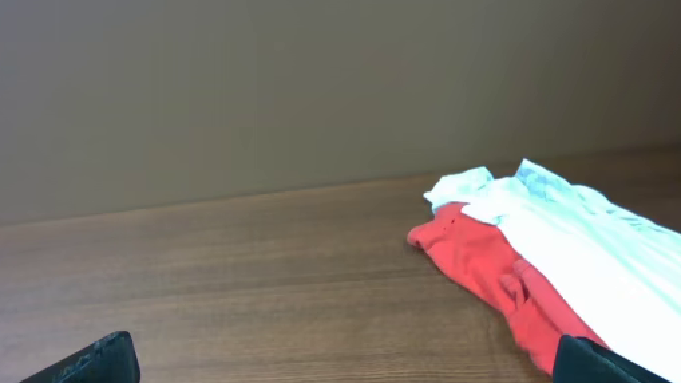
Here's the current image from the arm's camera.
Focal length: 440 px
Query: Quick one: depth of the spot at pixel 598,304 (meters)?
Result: 0.298
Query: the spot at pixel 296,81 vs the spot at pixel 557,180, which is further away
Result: spot at pixel 296,81
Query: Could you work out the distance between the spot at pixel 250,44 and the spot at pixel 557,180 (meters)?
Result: 0.396
